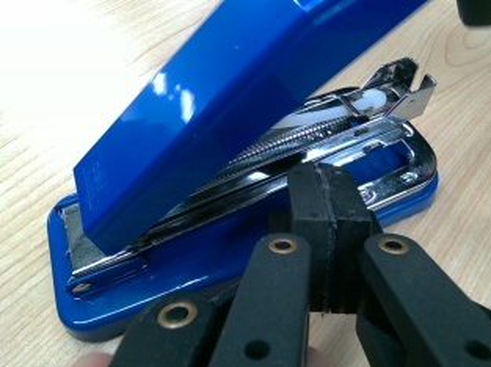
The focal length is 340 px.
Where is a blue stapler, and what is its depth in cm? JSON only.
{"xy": [149, 207], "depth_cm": 8.2}
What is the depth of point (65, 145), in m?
0.139
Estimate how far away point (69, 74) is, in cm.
16.5
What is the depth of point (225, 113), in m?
0.069
